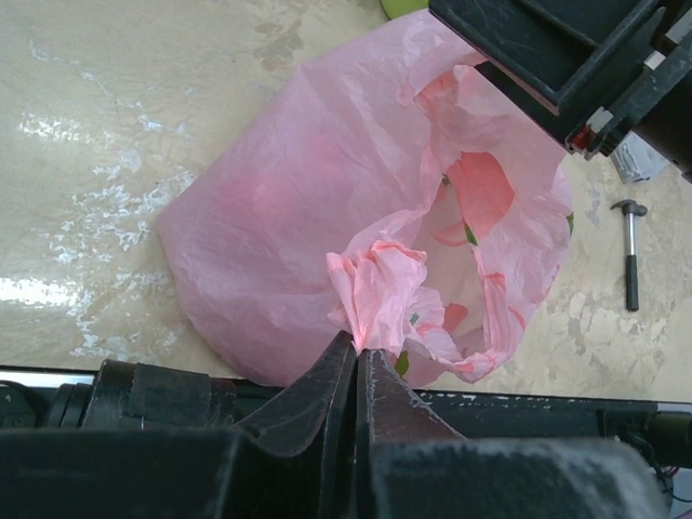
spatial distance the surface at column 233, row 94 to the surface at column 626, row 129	34.1 cm
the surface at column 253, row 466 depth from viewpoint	4.1 cm
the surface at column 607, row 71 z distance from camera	17.7 cm
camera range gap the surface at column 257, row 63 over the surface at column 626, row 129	26.0 cm
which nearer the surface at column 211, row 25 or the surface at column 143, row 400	The surface at column 143, row 400
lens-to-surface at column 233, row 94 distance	43.1 cm
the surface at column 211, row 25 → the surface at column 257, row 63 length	5.0 cm
